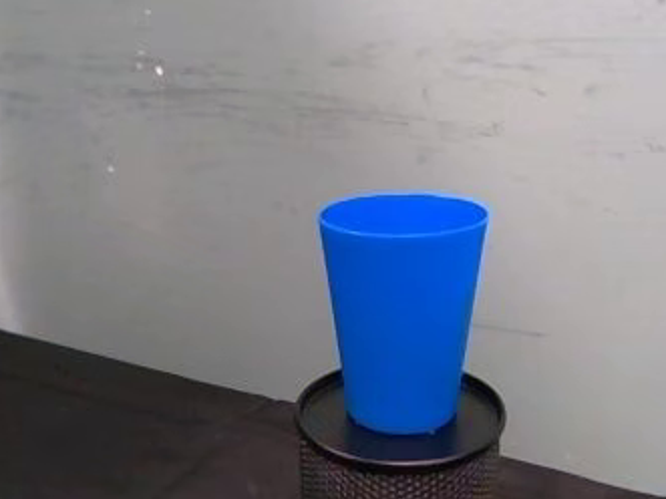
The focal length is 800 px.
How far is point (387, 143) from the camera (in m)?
0.753
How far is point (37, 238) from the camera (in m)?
1.026
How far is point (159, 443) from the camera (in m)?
0.478
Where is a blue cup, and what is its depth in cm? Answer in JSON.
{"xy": [405, 252], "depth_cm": 26.5}
